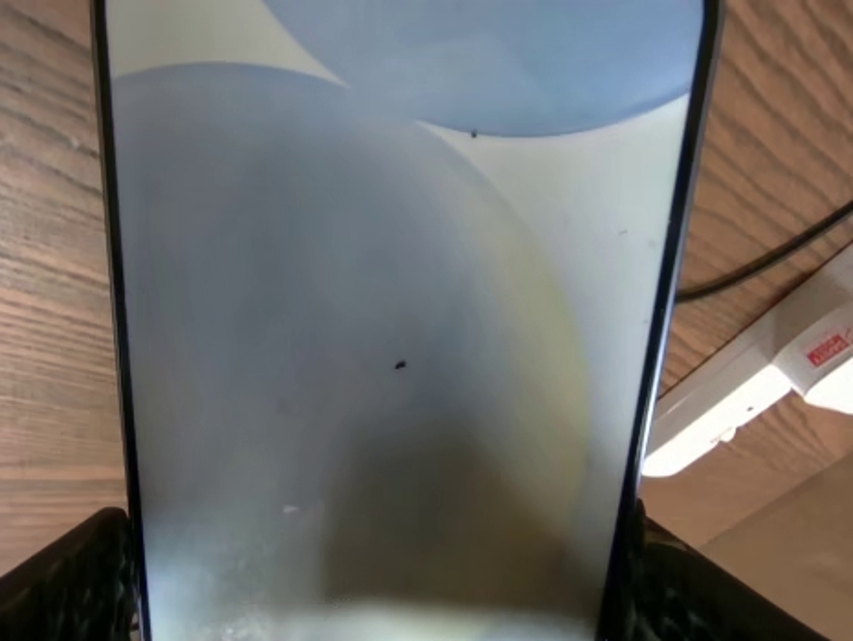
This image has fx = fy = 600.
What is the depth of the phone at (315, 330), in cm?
8.1
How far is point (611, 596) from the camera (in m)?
0.088
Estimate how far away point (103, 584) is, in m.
0.080
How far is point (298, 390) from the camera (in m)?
0.083
